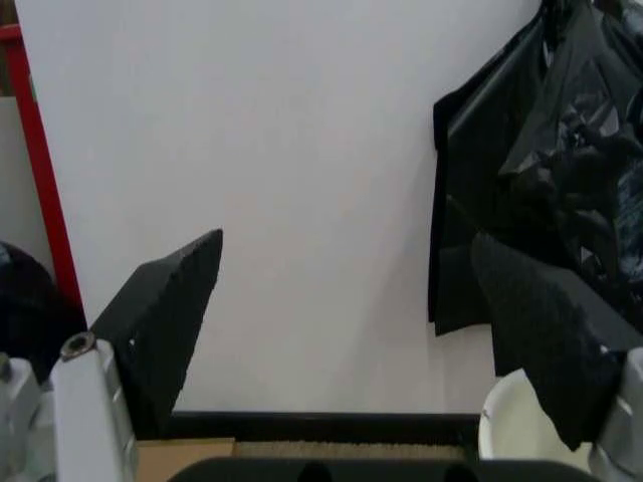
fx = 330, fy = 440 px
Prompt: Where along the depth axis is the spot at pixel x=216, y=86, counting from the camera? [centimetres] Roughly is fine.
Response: The camera sees the spot at pixel x=216, y=86 at a depth of 48 cm.

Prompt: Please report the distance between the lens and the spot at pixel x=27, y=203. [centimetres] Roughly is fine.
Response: The spot at pixel x=27, y=203 is at a depth of 70 cm.

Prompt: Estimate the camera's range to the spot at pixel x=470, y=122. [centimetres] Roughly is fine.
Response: The range from the camera to the spot at pixel x=470, y=122 is 46 cm.

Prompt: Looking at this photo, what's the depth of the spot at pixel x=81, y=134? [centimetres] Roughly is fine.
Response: Along the camera's viewing axis, the spot at pixel x=81, y=134 is 50 cm out.

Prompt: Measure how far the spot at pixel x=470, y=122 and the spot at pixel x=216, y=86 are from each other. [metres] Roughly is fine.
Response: The distance separating the spot at pixel x=470, y=122 and the spot at pixel x=216, y=86 is roughly 0.37 m.

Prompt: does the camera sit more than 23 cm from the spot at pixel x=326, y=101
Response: Yes

